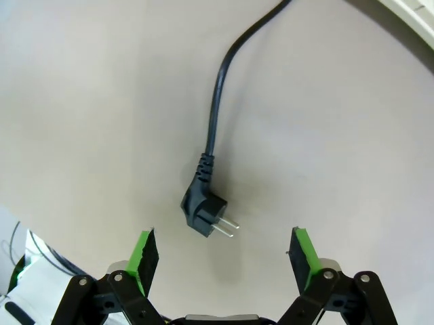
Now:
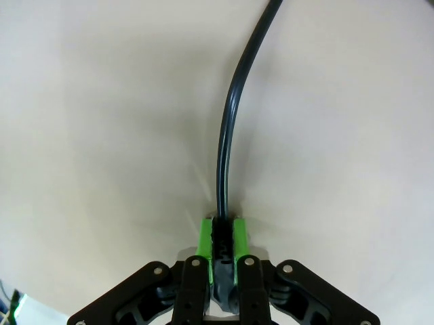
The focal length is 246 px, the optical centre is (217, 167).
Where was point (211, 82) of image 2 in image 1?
[237, 93]
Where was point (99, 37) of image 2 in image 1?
[170, 51]
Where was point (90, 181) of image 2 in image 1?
[143, 144]
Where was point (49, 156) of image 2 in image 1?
[116, 122]
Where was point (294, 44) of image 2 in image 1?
[292, 75]
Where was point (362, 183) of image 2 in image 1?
[335, 177]
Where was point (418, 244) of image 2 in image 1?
[390, 247]
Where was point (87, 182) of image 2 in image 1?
[141, 145]
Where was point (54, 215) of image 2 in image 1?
[105, 168]
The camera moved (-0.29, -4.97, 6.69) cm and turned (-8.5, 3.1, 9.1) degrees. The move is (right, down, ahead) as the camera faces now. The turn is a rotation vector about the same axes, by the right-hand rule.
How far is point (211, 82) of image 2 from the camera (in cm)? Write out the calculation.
In image 1: (237, 93)
Lens distortion: small
With the camera's turn undone = (237, 93) rotated by (8.5, -3.1, -9.1) degrees = (209, 50)
Parallax in y = 50 - 82 = -32 px
Pixels from centre = 50 - 167 = -117 px
Depth = (focal length * move down - pixels from centre * move ahead) / parallax = (246 * (-4.97) - (-117) * 6.69) / (-32) = (-1222.62 - (-782.73)) / (-32) = -439.89 / (-32) = 13.7 cm
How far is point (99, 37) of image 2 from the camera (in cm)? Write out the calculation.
In image 1: (170, 51)
Lens distortion: too large to triangulate
Depth ~ 11.6 cm
